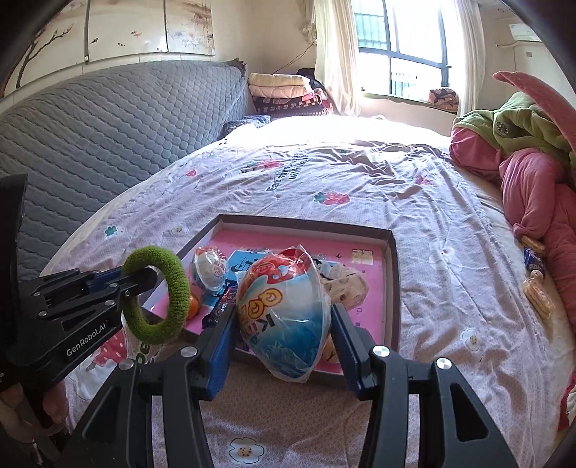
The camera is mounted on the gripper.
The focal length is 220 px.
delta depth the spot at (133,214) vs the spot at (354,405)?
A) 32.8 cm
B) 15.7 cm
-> A) 32.8 cm
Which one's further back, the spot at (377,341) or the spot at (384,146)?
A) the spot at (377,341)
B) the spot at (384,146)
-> B) the spot at (384,146)
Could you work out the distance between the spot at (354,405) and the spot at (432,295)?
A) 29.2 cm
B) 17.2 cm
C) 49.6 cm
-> B) 17.2 cm
